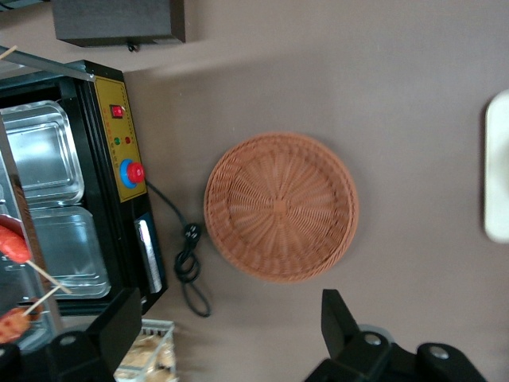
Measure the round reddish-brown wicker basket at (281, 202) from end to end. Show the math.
True span ≈ 29.0 cm
Opposite edges: (204, 207), (358, 207)
Span in pixels = 358 - 204 = 154 px
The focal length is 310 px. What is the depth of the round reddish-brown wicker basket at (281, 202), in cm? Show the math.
Distance from the camera = focal length · true span / span in pixels = 310 · 29.0 / 154 = 58.4 cm
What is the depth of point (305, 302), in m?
0.68
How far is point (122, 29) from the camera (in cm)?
54.8
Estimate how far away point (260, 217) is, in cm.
63.5
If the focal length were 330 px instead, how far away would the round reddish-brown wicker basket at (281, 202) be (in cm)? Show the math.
Distance from the camera = focal length · true span / span in pixels = 330 · 29.0 / 154 = 62.1 cm
